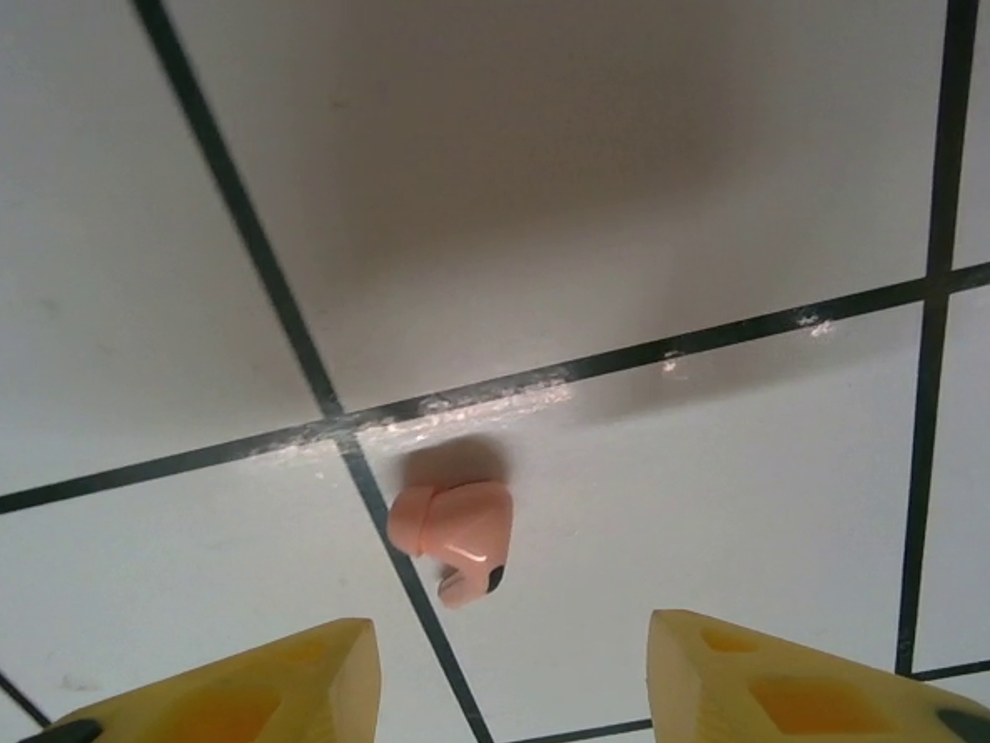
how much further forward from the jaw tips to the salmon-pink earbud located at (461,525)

The salmon-pink earbud located at (461,525): 23 millimeters.

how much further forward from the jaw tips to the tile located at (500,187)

The tile located at (500,187): 31 millimeters.

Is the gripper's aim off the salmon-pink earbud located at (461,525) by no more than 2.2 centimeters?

Yes

